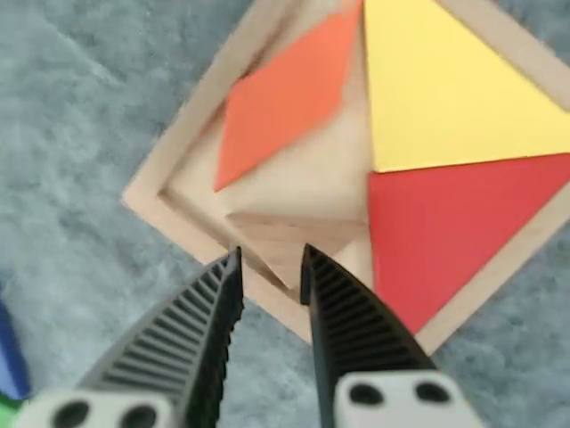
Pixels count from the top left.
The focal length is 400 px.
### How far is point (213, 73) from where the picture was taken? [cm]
13.1 cm or so.

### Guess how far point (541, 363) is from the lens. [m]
Its depth is about 0.147 m.

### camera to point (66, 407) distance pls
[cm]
I'd estimate 6.8 cm.

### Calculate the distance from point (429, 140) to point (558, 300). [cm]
They're about 7.4 cm apart.

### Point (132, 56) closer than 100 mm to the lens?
no

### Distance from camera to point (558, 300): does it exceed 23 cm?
no

